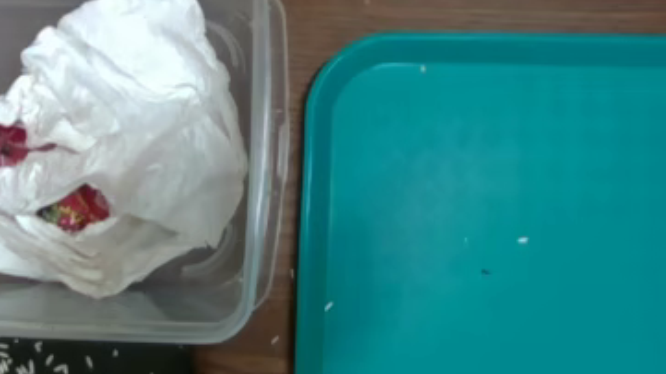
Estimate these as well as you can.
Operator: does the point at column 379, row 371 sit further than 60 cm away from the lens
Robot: no
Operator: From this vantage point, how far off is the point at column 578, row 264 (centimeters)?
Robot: 34.9 cm
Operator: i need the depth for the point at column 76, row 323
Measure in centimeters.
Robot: 25.4 cm
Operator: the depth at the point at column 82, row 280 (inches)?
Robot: 11.1 in
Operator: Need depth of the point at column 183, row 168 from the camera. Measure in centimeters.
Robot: 30.8 cm
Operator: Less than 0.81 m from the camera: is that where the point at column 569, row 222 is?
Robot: yes
